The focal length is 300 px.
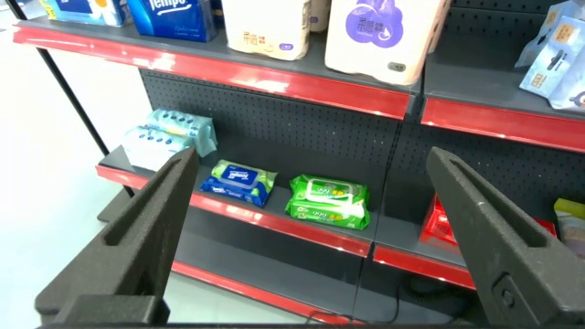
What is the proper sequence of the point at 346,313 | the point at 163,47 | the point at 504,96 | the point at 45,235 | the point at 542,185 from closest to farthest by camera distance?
the point at 504,96, the point at 163,47, the point at 542,185, the point at 346,313, the point at 45,235

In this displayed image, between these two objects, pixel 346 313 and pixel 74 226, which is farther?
pixel 74 226

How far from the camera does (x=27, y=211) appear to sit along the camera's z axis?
1214 millimetres

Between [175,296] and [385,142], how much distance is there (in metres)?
0.82

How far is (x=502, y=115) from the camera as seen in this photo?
0.41 meters

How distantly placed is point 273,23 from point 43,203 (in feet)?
4.34

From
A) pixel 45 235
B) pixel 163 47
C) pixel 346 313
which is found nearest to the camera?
pixel 163 47

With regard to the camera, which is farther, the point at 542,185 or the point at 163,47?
the point at 542,185

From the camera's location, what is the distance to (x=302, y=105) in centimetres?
81.2

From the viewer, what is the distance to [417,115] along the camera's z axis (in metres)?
0.45

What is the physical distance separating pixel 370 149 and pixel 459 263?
1.154ft

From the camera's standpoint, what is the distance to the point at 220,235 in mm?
1054

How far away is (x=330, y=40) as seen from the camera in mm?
459

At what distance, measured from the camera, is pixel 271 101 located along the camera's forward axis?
2.731ft

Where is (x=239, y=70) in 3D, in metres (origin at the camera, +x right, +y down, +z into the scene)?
(-0.084, -0.165, 0.499)

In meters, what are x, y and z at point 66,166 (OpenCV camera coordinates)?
(-1.057, -0.012, 1.406)

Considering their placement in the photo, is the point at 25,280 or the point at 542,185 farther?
the point at 25,280

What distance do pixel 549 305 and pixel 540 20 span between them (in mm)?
691

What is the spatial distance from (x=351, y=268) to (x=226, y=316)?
43.1cm

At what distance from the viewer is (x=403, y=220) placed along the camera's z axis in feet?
2.40

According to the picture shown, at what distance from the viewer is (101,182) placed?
1.33 m

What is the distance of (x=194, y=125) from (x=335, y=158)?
0.41m

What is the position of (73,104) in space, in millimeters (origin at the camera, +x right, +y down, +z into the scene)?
(-700, -211, 962)
